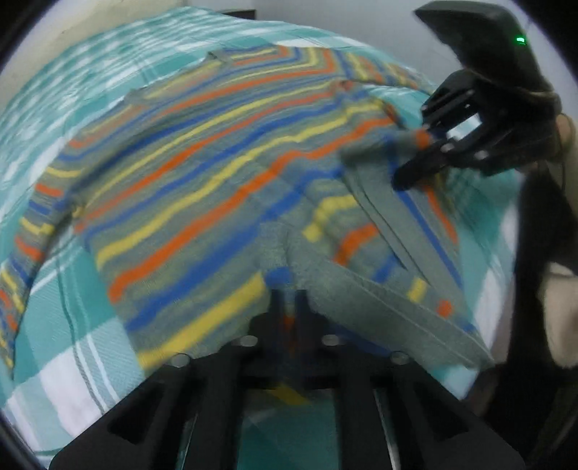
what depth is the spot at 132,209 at roughly 5.3 inches
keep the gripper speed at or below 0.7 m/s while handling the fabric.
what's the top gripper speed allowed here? the gripper can go no faster than 0.7 m/s.
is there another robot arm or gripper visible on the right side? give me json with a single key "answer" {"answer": "yes"}
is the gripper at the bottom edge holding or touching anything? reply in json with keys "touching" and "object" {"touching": true, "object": "striped garment"}
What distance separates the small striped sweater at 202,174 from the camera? roughly 6.0 inches
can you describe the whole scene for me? a striped garment in grey, blue, orange and yellow is spread out on a light teal surface with white lines. a black robotic gripper reaches in from the right at part of the fabric, and blurry dark gripper fingers show at the bottom edge. the background at the top is dark.
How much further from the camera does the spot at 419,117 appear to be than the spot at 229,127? roughly 1.8 inches
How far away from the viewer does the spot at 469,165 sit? roughly 4.1 inches
